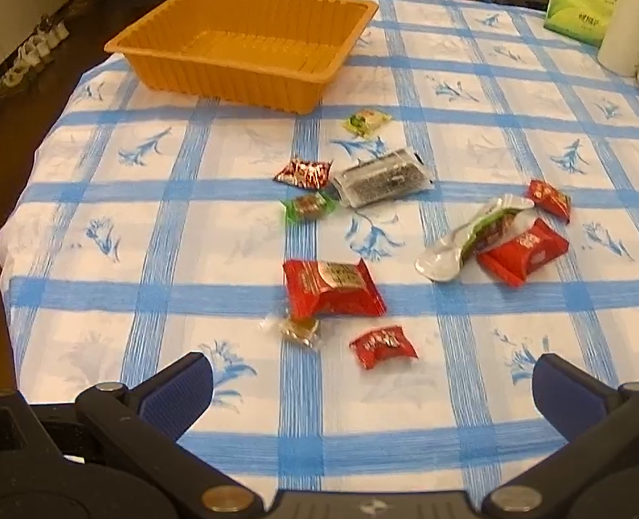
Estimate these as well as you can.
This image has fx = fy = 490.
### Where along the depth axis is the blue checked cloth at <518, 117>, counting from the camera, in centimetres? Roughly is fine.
Maybe 52 centimetres.

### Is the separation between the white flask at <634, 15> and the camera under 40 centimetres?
No

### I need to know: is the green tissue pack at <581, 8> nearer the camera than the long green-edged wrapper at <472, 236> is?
No

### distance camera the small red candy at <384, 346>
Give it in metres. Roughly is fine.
It's roughly 0.32 metres from the lens.

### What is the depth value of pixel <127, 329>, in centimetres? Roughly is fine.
34 centimetres.

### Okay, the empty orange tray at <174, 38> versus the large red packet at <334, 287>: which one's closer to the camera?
The large red packet is nearer.

